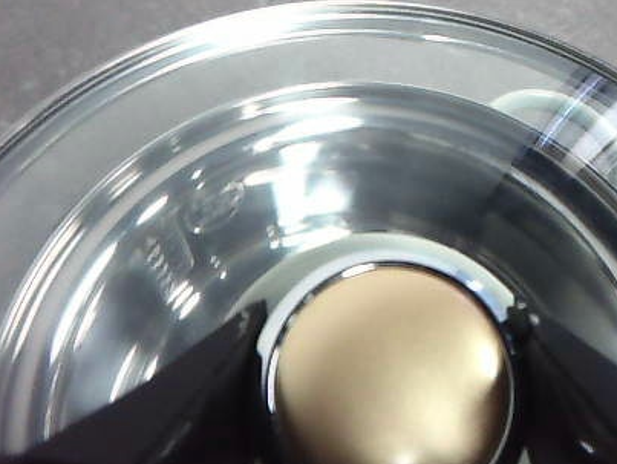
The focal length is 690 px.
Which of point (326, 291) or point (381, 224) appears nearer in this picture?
point (326, 291)

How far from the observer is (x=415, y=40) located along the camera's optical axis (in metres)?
0.20

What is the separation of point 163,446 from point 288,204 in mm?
112

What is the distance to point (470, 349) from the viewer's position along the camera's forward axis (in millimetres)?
107

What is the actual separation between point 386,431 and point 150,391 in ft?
0.11

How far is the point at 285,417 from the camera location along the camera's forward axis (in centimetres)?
10.7

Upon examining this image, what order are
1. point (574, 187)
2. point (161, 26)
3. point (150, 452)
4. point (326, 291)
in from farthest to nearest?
point (161, 26) → point (574, 187) → point (326, 291) → point (150, 452)

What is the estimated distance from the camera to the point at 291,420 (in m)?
0.11

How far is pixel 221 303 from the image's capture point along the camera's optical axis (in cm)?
19.3

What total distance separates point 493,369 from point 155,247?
109 mm

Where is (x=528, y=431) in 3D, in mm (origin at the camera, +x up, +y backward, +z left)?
(-34, -119, -38)

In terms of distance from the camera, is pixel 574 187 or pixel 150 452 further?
pixel 574 187

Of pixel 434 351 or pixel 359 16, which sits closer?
pixel 434 351

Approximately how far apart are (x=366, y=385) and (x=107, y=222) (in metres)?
0.10

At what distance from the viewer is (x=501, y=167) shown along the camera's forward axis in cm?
18.7

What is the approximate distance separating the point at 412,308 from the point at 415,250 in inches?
0.47

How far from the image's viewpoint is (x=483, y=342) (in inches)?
4.23

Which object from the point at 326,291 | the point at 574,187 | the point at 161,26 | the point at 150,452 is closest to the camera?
the point at 150,452

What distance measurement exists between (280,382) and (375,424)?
1.6 centimetres

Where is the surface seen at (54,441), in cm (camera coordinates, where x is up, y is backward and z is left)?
(-2.5, -8.9, 3.0)

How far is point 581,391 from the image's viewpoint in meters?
0.10

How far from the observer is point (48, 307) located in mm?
180

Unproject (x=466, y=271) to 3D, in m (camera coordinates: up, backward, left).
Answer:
(-0.007, -0.115, -0.026)
